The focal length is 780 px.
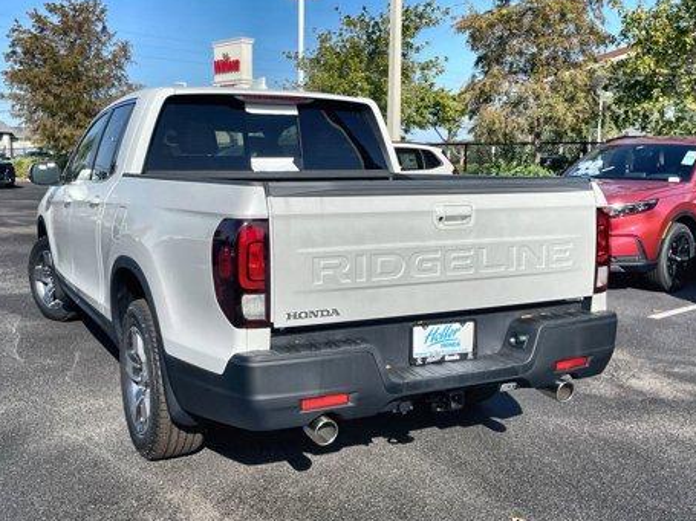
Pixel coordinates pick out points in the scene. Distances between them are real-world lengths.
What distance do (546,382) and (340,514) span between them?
3.94 ft

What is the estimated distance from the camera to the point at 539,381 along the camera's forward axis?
382cm

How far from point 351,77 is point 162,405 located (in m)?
17.7

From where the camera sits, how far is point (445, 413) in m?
4.82

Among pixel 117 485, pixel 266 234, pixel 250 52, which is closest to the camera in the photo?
pixel 266 234

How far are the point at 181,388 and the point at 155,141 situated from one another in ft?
5.92

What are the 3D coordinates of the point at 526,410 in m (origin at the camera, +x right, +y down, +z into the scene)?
(1.12, 0.94, 4.94)

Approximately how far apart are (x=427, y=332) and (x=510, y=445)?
3.77 feet

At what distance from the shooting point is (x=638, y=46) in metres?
13.9

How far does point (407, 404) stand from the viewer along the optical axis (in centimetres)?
349

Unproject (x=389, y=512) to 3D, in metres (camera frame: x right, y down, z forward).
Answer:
(0.19, 1.14, 3.51)

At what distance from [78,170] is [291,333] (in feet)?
10.7

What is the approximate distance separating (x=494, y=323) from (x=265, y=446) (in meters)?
1.42

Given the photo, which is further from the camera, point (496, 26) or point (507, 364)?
point (496, 26)

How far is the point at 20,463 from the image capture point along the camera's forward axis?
3924 mm

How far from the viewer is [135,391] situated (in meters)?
4.13

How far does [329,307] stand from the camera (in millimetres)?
3257

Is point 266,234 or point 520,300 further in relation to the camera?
point 520,300

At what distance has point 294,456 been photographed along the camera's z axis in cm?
412

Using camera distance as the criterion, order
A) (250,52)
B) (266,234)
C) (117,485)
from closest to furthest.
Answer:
(266,234)
(117,485)
(250,52)

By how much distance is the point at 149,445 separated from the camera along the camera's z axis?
12.7 ft

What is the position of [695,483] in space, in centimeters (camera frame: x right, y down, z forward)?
(171, 110, 391)

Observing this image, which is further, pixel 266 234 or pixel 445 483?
pixel 445 483
